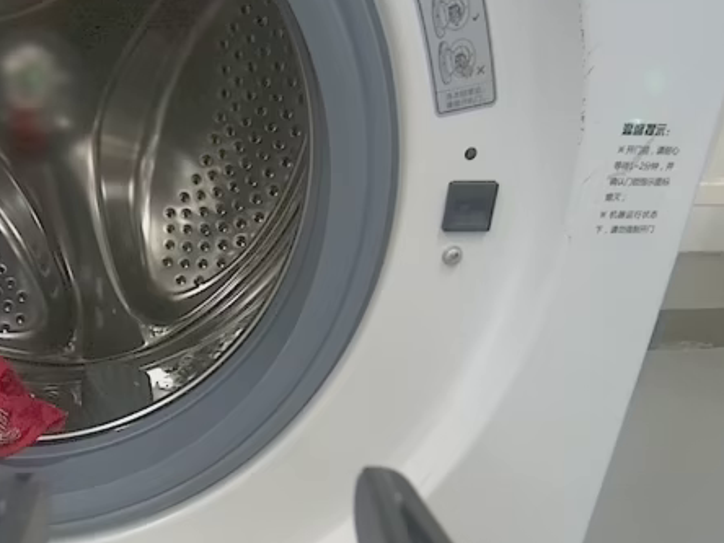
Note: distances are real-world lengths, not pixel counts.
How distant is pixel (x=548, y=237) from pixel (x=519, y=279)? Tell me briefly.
Roughly 23 millimeters.

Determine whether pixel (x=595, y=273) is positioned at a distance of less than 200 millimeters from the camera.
no

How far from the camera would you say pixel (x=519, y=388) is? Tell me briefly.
Roughly 390 millimeters from the viewpoint.

